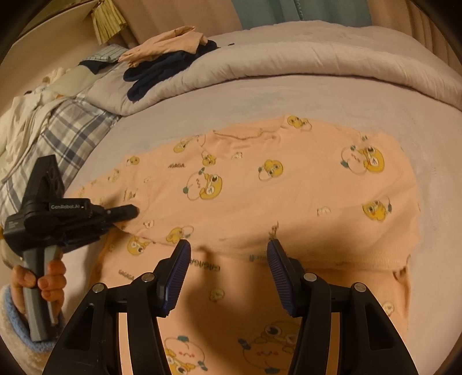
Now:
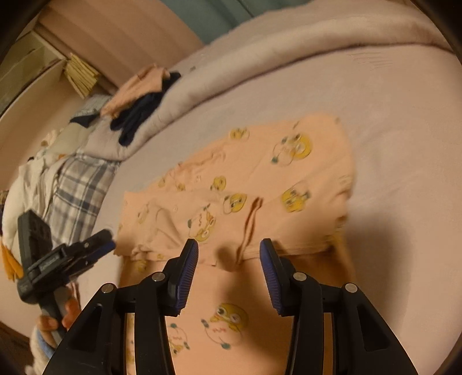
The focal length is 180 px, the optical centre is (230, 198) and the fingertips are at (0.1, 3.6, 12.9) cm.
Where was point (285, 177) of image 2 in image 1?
[359, 185]
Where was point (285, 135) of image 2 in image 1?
[353, 143]
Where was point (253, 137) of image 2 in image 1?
[316, 131]
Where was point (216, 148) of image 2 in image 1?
[268, 128]
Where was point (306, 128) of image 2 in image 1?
[378, 145]
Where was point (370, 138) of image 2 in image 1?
[422, 175]
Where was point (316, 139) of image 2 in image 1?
[387, 158]
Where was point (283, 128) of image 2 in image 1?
[351, 135]
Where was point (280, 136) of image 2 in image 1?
[348, 142]
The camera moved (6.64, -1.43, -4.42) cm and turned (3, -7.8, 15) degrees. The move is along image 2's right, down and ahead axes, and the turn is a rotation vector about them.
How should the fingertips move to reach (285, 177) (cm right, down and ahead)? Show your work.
Match in image 1: (359, 185)
Lens distortion: too large to triangulate
Estimated depth ≈ 15.7 cm
Right of the camera ≈ 5.0 cm
Down from the camera ≈ -1.9 cm
From the fingertips = (right, down, depth) − fingertips = (5.0, -1.9, 15.7) − (0.1, 3.6, 12.9) = (4.9, -5.5, 2.8) cm
Between the fingers? no
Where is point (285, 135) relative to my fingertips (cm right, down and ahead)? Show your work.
Match in image 1: (353, 143)
Lens distortion: too large to triangulate
Estimated depth ≈ 17.5 cm
Right of the camera ≈ 5.8 cm
Down from the camera ≈ -6.6 cm
From the fingertips = (right, down, depth) − fingertips = (5.8, -6.6, 17.5) − (0.1, 3.6, 12.9) = (5.7, -10.2, 4.6) cm
Between the fingers? no
